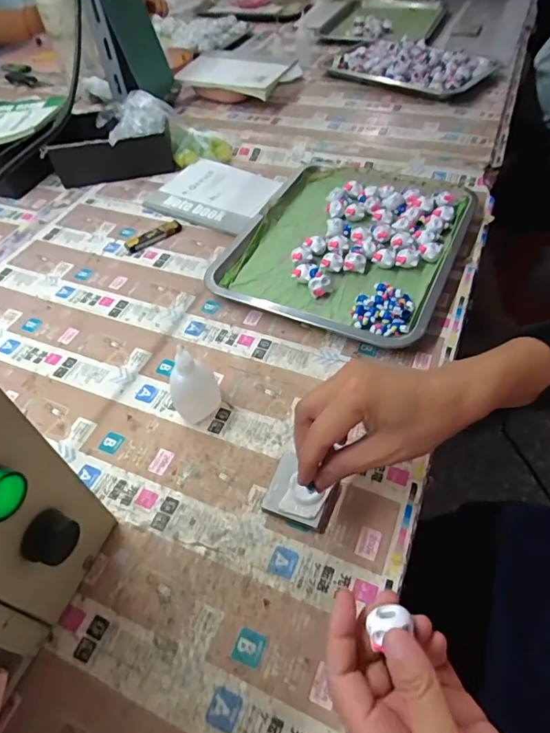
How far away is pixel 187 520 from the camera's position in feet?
1.27

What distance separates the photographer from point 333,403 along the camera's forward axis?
1.028 feet

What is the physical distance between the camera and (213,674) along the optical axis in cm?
31.9

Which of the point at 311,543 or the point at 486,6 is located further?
the point at 486,6

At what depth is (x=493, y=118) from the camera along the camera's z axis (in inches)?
26.83

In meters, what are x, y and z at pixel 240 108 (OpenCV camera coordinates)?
(-0.058, -0.443, 0.779)

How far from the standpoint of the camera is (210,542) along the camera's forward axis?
14.76 inches

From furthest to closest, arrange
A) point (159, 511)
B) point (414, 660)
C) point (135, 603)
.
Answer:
point (159, 511) > point (135, 603) > point (414, 660)

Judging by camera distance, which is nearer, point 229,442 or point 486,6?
point 229,442

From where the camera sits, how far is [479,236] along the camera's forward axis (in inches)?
22.16

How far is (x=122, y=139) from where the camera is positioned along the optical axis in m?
0.68

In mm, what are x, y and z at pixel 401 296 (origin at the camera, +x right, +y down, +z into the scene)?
(138, -77, 500)

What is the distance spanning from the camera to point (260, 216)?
60.1 cm

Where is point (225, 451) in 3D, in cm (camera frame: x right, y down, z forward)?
(-4.5, 7.6, 42.5)

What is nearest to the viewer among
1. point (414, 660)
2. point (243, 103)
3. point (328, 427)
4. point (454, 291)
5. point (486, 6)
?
point (414, 660)

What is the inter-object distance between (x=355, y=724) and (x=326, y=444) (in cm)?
15.1

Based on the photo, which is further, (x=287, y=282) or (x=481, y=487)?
(x=481, y=487)

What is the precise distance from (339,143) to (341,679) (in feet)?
2.19

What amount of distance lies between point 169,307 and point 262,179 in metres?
0.27

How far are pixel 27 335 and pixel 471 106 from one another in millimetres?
711

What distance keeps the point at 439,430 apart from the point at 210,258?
0.40m

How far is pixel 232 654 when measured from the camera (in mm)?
325

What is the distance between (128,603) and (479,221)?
56.0cm
